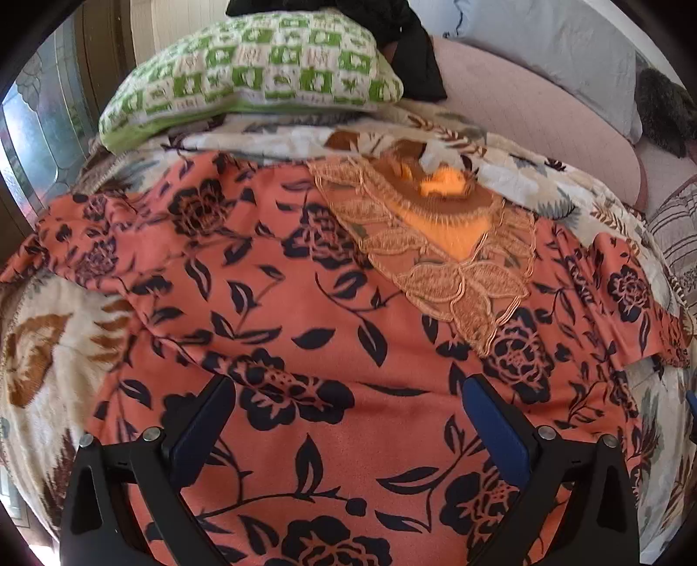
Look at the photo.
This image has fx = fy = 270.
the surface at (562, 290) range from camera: 21 cm
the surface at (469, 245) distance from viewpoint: 21 cm
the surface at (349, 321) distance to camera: 16 cm
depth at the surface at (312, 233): 19 cm
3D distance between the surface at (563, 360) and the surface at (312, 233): 22 cm
